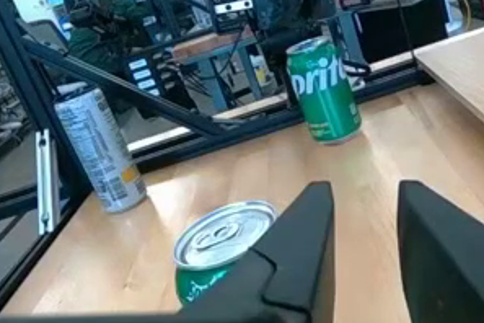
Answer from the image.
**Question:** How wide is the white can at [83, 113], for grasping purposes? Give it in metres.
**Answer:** About 0.06 metres across.

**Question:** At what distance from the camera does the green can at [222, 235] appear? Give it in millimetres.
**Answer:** Around 252 millimetres.

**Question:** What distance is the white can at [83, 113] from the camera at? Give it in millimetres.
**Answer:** Estimated at 621 millimetres.

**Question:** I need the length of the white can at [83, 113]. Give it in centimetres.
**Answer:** 16 centimetres, roughly.

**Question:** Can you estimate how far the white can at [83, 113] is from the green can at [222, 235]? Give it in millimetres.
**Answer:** Estimated: 439 millimetres.

